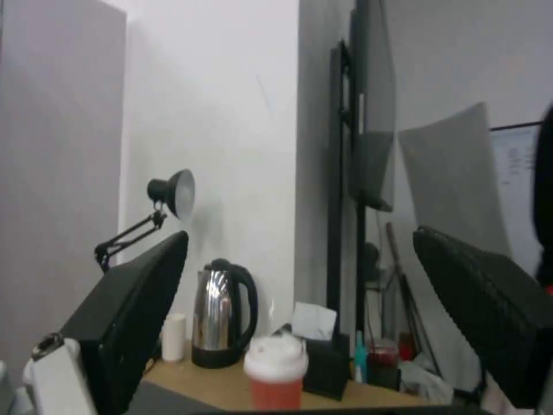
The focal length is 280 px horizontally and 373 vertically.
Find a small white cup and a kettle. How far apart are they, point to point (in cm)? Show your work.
Small white cup: pixel (173, 332), depth ≈ 83.6 cm
Kettle: pixel (219, 342), depth ≈ 83.1 cm
Gap in the image plane ≈ 14.1 cm
Depth gap = 83.6 - 83.1 = 0.5 cm
Straight-line distance = sqrt(gap in the image plane^2 + depth gap^2) = sqrt(14.1^2 + 0.5^2) = 14.1 cm
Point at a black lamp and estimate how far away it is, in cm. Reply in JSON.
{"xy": [175, 192], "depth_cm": 81.9}
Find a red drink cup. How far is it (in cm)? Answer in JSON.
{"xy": [275, 362], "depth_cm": 36.5}
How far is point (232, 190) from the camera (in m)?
0.989
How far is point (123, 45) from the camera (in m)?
1.239
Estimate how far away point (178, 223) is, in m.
1.087
